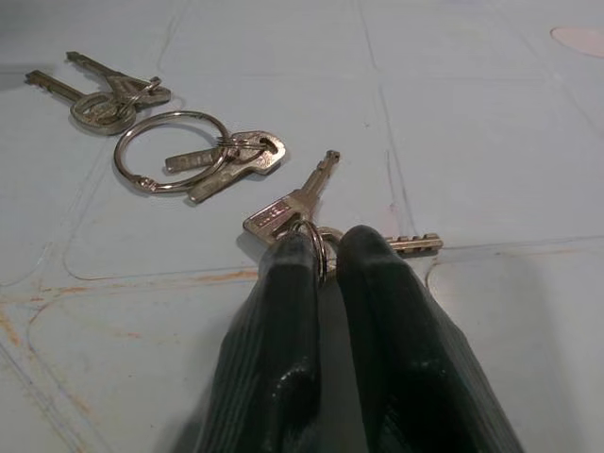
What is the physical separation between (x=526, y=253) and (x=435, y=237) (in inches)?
1.17

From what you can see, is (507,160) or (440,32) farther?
(440,32)

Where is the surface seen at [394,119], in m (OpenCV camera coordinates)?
(0.039, -0.043, 0.162)

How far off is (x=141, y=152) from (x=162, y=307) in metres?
0.065

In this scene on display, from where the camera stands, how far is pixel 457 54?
8.15 inches

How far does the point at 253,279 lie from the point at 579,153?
5.69 inches

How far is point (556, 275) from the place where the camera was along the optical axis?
11.7 cm

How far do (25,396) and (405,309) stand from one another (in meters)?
0.085

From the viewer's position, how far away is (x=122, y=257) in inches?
4.37

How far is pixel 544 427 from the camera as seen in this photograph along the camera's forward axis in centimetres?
8.8

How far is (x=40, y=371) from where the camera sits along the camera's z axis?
0.292 ft

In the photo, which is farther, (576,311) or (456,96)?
(456,96)

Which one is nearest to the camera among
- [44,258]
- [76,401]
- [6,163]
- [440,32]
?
[76,401]

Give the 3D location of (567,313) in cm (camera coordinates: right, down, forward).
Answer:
(7.5, 2.6, 10.9)

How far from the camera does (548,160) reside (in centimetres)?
15.3

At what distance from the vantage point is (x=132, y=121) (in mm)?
148

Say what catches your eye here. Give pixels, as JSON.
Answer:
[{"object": "large ring", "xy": [175, 152]}]

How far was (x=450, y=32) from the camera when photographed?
22.5 cm
